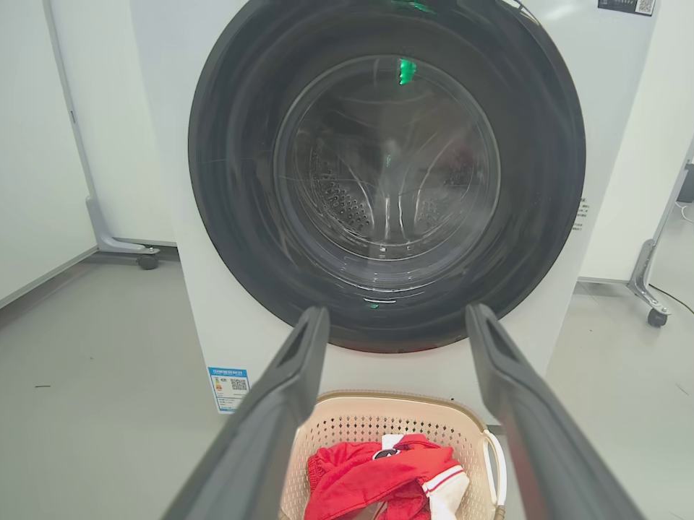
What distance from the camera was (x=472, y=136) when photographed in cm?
39.3

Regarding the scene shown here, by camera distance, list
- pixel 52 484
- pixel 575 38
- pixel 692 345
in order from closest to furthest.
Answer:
1. pixel 575 38
2. pixel 52 484
3. pixel 692 345

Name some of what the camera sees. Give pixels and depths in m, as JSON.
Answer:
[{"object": "door", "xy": [231, 167], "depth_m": 0.418}]

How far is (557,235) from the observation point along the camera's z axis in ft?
1.166

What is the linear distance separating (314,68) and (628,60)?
12.36 inches

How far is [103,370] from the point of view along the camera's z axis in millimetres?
656

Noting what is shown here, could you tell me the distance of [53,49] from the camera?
823mm

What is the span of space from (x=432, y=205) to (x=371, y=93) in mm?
150

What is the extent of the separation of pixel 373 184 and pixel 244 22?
0.212 meters

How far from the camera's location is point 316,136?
17.13 inches

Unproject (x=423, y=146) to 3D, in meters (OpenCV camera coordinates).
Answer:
(0.093, -0.137, 0.424)

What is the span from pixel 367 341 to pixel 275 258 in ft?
0.533

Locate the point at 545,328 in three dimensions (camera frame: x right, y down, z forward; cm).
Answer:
(26.2, 9.0, 43.5)

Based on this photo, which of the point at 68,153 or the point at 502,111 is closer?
the point at 502,111

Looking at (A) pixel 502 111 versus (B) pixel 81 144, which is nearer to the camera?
(A) pixel 502 111

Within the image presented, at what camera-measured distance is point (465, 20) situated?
1.043 ft

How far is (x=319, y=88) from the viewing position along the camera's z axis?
39.3 cm

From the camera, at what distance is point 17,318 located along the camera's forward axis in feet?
2.371
